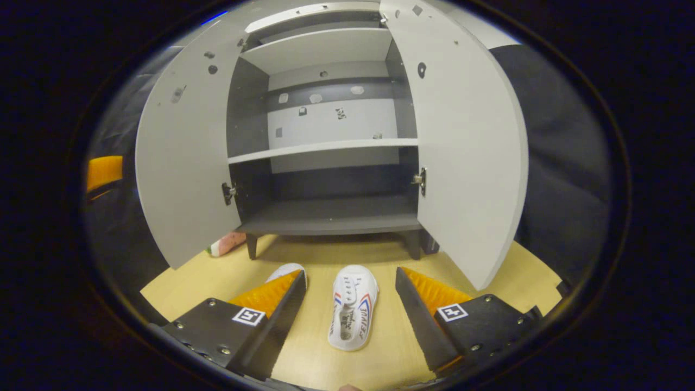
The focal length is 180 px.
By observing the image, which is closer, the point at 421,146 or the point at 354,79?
the point at 421,146

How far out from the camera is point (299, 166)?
0.618 metres

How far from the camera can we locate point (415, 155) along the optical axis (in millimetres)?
376

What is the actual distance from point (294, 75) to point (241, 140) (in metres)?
0.394

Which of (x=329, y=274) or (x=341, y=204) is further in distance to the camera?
(x=341, y=204)

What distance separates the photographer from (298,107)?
0.562 m

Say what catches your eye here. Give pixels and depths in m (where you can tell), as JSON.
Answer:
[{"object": "wooden floor", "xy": [391, 353]}, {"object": "open shoe cabinet", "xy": [331, 217], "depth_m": 0.444}]

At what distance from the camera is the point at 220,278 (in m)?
0.349

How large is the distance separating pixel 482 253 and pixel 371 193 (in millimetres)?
495

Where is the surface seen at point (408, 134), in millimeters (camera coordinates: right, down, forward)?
(173, -213, 451)

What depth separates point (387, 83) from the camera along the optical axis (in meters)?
0.513

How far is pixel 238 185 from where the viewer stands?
418 millimetres

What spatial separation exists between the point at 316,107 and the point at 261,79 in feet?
0.959

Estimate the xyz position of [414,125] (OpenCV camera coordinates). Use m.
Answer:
(0.163, -0.207, 0.370)

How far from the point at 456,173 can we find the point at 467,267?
15.2cm

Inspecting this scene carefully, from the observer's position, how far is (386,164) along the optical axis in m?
0.597

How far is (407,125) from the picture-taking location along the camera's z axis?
43.6 cm

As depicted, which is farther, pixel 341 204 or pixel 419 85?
pixel 341 204
